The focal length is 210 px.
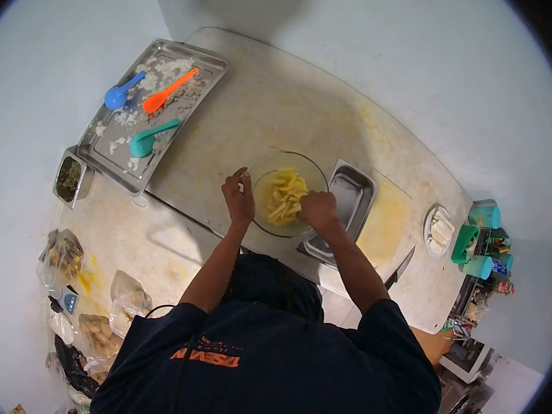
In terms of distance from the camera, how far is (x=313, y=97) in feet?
2.339

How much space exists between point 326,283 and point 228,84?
794 millimetres

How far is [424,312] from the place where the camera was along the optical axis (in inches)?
29.01

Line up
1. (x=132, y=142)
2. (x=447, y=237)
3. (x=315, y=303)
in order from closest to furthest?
(x=315, y=303) → (x=132, y=142) → (x=447, y=237)

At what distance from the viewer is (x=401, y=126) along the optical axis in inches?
29.51

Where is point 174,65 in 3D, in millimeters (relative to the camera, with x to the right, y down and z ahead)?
(-385, -567, 631)

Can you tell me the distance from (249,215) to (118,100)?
0.674 meters

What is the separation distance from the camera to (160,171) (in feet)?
2.089

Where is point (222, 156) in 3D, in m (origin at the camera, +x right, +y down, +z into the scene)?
(-0.171, -0.168, 0.666)

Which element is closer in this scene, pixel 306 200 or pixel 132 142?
pixel 306 200

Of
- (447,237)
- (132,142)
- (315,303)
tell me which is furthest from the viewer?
(447,237)

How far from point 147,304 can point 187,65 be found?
35.56 inches

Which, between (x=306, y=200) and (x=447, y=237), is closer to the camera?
(x=306, y=200)

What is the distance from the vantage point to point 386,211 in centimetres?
73.3

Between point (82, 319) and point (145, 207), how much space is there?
1.972 feet

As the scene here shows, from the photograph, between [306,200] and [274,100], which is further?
[274,100]

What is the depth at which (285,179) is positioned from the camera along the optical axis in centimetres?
65.0

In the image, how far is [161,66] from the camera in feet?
2.040

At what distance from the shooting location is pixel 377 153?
74.0 cm

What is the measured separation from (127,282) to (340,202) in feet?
2.727

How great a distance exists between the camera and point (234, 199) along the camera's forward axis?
49.9 centimetres

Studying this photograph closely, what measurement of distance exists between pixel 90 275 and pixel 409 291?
133.9 centimetres

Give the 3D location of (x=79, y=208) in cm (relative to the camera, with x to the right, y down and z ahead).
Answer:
(-77.6, -0.6, 57.2)
